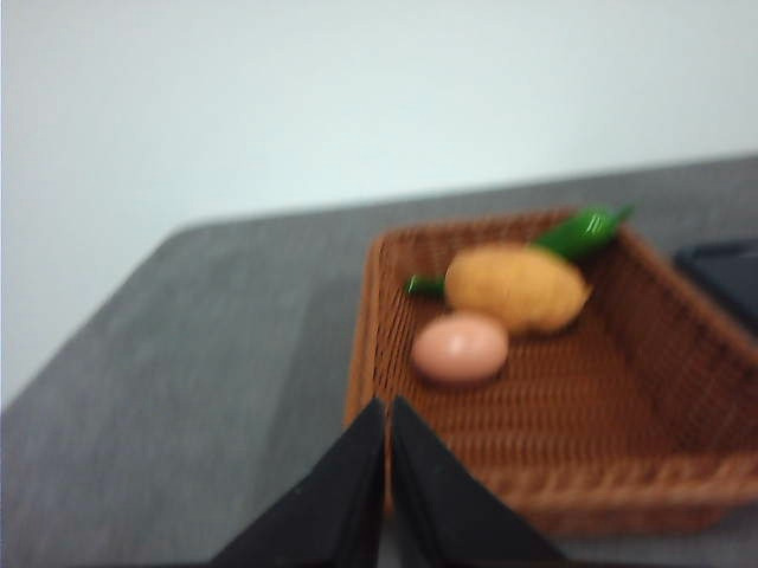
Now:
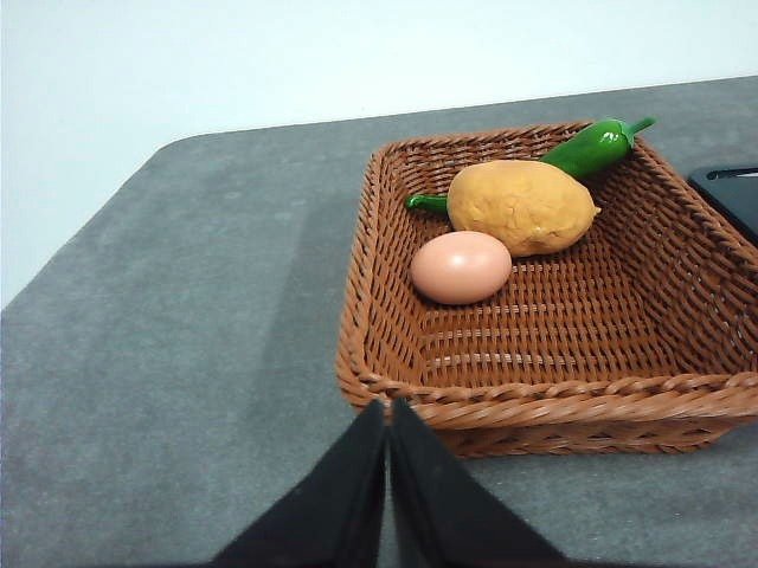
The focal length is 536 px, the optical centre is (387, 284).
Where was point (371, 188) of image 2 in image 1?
[372, 273]
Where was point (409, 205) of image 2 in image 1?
[408, 289]
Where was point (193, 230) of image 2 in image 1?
[200, 314]
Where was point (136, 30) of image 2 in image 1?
[151, 126]
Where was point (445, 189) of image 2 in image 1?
[443, 273]
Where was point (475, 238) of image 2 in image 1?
[473, 321]
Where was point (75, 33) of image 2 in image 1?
[93, 129]
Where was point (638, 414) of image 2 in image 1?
[638, 496]
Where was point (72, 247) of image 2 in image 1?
[82, 333]
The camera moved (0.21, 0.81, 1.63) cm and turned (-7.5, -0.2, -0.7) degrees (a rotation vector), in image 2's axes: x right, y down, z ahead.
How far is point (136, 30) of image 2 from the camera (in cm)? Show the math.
Same point in image 1: (151, 126)
Lens distortion: small
Corrected for the turn = (151, 126) rotated by (7.5, 0.2, 0.7) degrees = (144, 43)
Shift in y = 43 − 30 = 13 px
Pixels from centre = 43 − 284 = -241 px
Depth = (focal length × move down − pixels from centre × move ahead) ÷ shift = (536 × 0.81 − (-241) × 1.63) ÷ 13 = (434.16 − (-392.83)) ÷ 13 = 826.99 ÷ 13 = 63.6 cm
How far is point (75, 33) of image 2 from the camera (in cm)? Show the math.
Same point in image 1: (93, 129)
Lens distortion: small
Corrected for the turn = (93, 129) rotated by (7.5, 0.2, 0.7) degrees = (84, 46)
Shift in y = 46 − 33 = 13 px
Pixels from centre = 46 − 284 = -238 px
Depth = (focal length × move down − pixels from centre × move ahead) ÷ shift = (536 × 0.81 − (-238) × 1.63) ÷ 13 = (434.16 − (-387.94)) ÷ 13 = 822.1 ÷ 13 = 63.2 cm
